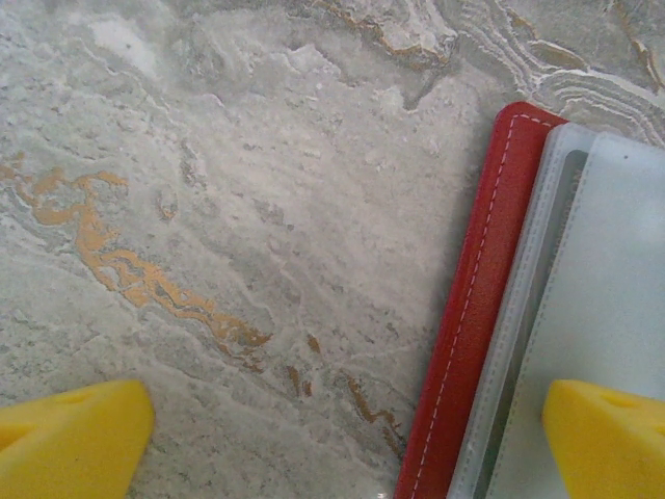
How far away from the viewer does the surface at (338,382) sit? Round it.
I'd estimate 10 centimeters.
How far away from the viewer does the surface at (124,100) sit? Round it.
I'd estimate 9 centimeters.
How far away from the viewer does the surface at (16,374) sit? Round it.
I'd estimate 9 centimeters.
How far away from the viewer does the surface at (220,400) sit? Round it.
I'd estimate 10 centimeters.
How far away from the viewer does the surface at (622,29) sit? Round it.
I'd estimate 11 centimeters.
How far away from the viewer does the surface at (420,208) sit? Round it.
I'd estimate 10 centimeters.
